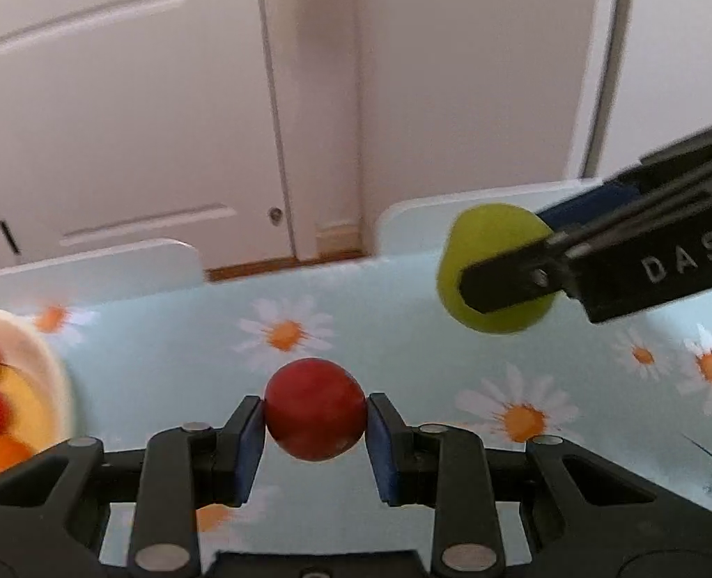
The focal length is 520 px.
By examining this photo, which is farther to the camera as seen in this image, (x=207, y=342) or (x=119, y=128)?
(x=119, y=128)

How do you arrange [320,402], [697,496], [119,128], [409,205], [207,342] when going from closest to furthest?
[320,402]
[697,496]
[207,342]
[409,205]
[119,128]

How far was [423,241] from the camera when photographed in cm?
31.4

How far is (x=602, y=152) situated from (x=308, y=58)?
2.722 feet

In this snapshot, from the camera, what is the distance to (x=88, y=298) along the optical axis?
0.935 feet

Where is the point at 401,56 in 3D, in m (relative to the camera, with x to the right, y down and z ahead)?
(0.078, -0.373, 0.774)

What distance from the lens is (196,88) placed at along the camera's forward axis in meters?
1.04

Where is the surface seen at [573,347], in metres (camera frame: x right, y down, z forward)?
(0.120, 0.032, 0.268)

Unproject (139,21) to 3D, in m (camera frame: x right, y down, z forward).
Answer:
(-0.439, -0.559, 0.905)

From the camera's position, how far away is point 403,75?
782 mm

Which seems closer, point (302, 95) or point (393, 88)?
point (393, 88)

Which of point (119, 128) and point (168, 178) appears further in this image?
point (168, 178)

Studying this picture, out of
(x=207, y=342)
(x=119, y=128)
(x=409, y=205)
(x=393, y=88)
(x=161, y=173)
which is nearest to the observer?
(x=207, y=342)

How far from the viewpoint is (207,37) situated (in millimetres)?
970

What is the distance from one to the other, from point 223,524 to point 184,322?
0.397 ft

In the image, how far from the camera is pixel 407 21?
70.5cm

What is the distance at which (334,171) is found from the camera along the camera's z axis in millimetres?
1283

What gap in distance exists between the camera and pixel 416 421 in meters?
0.24

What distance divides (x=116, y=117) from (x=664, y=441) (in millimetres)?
1170

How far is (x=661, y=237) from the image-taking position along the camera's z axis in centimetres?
10.2

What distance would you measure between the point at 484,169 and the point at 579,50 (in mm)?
237

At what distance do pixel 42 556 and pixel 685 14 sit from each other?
47.4cm

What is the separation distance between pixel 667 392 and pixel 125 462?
0.27 m
